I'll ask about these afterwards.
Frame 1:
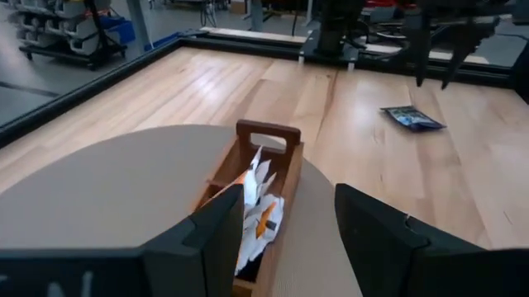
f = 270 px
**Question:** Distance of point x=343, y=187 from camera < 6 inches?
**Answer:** Yes

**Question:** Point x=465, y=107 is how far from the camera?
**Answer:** Approximately 17.8 inches

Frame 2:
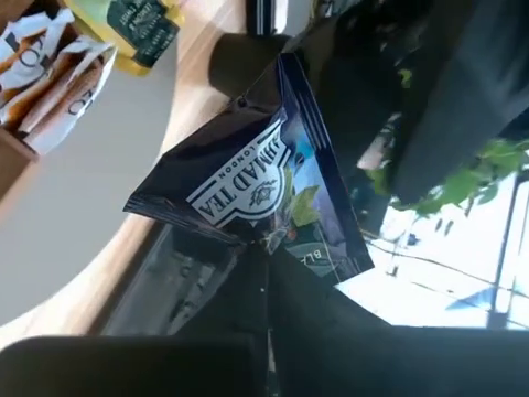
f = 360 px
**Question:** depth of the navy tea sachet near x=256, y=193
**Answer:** Approximately 4.3 inches

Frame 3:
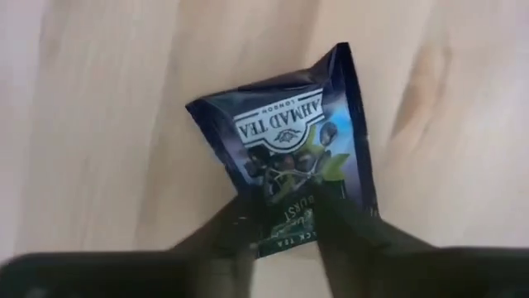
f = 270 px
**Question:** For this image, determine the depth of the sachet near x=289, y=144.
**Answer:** Approximately 3.4 inches

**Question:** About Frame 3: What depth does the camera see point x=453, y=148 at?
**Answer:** Approximately 4.3 inches

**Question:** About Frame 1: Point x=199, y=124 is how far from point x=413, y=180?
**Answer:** Approximately 11.5 inches

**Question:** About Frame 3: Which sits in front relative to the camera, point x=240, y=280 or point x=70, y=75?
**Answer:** Point x=240, y=280

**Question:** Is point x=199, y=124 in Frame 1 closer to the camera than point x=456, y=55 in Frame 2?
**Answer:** No

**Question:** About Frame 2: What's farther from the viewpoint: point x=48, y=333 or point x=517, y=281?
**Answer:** Point x=517, y=281

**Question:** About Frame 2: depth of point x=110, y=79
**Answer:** Approximately 12.7 inches

